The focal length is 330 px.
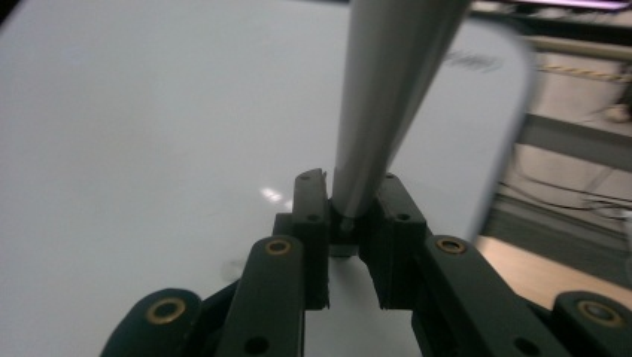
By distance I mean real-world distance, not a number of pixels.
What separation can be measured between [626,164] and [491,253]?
1.394m

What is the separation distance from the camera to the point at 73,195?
0.176 m

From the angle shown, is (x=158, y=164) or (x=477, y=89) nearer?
(x=477, y=89)

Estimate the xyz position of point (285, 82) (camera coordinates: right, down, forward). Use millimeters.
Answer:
(-15, -48, 163)

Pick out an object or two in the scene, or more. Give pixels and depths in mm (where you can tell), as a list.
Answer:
- board (148, 112): 184 mm
- grey marker (386, 89)

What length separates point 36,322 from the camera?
0.153 metres

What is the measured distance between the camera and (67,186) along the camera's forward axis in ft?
0.594

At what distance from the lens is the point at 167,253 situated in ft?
0.472

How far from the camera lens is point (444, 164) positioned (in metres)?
0.125

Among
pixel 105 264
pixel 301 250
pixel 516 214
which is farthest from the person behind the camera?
pixel 516 214

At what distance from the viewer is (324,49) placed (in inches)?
6.51

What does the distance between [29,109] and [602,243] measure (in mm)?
1753

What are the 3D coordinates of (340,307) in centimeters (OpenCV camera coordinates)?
(0.8, 4.0, 10.0)

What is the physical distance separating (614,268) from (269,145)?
157.1 centimetres

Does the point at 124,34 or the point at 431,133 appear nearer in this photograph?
the point at 431,133

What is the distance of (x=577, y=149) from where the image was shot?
4.401ft

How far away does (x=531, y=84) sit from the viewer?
0.410 feet

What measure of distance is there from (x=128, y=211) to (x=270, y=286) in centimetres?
13.1
